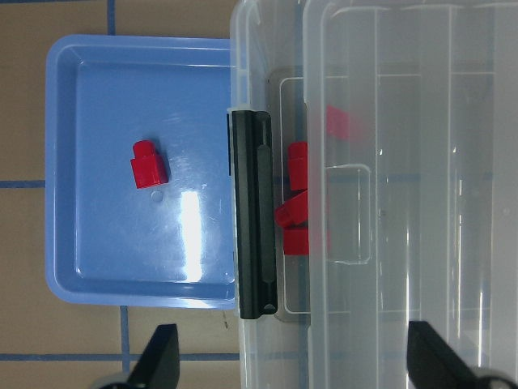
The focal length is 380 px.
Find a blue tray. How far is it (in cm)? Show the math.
Position in the image: (126, 245)
Opposite edges: (140, 37), (140, 305)
Size in pixels = 305 - 37 = 268 px
True size ≈ 33.0 cm
Distance from the camera = focal length · true size / size in pixels = 380 · 33.0 / 268 = 46.8 cm
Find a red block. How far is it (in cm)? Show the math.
Position in the image: (148, 166)
Opposite edges: (142, 140), (152, 185)
Size in pixels = √((152 - 142)² + (185 - 140)²) = 46 px
True size ≈ 5.8 cm
Distance from the camera = focal length · true size / size in pixels = 380 · 5.8 / 46 = 47.9 cm
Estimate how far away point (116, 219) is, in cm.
49.6
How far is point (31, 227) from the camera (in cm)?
50.0
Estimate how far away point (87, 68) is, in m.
0.482
